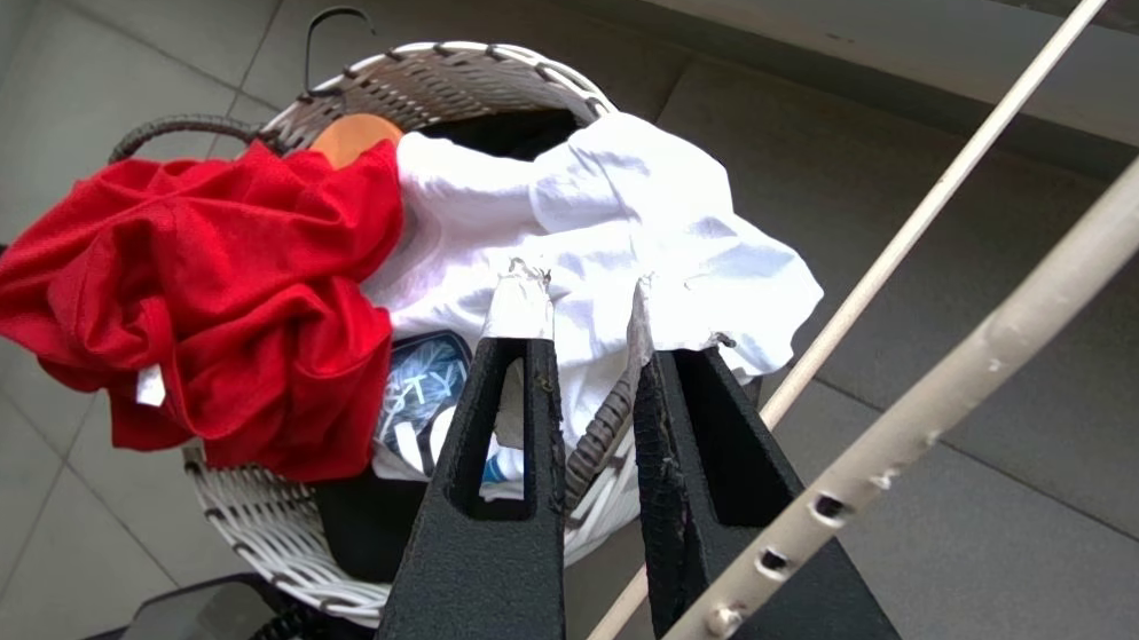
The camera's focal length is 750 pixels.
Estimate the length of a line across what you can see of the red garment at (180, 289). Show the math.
Actual span ≈ 16.9 cm
Edges: (166, 447), (192, 162)
Span in the image = √((192 − 166)² + (447 − 162)²) = 286 px
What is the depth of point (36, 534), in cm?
110.3
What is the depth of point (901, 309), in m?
0.622
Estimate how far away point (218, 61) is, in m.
1.057
